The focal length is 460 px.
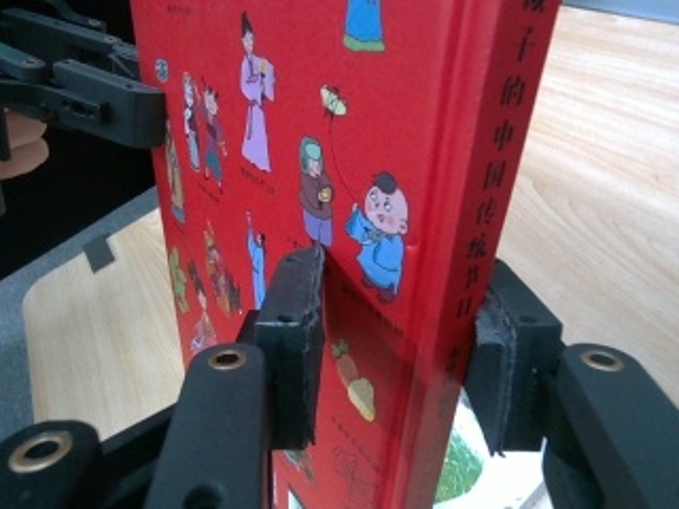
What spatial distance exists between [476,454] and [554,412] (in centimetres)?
15.8

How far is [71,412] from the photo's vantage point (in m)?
0.294

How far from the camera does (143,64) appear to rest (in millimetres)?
190

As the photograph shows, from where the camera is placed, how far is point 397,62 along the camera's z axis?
63mm

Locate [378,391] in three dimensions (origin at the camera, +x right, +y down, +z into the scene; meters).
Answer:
(0.007, 0.026, 0.086)

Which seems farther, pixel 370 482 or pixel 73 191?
pixel 73 191

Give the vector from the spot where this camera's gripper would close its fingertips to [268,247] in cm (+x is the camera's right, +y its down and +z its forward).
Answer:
(-3.0, -0.9, 1.0)

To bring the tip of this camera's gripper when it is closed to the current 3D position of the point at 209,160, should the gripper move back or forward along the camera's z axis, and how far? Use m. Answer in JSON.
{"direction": "forward", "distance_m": 0.042}

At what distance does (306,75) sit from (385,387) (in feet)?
0.191

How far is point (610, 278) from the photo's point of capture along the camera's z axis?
0.253 m

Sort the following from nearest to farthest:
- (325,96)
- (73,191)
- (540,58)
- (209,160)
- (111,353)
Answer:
(540,58) → (325,96) → (209,160) → (111,353) → (73,191)

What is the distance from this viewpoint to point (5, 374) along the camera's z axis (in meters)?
1.277

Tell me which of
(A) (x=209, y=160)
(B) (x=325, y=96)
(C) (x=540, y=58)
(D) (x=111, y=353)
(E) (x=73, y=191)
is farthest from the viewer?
(E) (x=73, y=191)

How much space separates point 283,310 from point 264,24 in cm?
5.7

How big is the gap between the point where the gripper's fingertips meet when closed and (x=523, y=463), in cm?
14.5

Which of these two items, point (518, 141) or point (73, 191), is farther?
point (73, 191)

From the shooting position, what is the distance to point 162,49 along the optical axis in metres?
0.168

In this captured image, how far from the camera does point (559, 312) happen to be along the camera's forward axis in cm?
24.8

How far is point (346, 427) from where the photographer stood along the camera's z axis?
0.099 metres

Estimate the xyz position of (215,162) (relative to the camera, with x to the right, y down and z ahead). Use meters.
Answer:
(-0.039, -0.029, 0.148)

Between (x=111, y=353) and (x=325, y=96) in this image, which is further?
(x=111, y=353)

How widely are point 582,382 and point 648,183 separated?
0.951ft

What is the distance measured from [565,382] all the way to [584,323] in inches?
7.89

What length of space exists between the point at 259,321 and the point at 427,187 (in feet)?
0.103

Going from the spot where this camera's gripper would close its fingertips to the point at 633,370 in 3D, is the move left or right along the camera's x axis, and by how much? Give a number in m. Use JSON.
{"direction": "right", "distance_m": 0.030}

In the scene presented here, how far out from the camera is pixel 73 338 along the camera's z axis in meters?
0.340

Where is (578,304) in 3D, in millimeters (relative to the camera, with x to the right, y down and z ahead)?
(131, 27, 248)
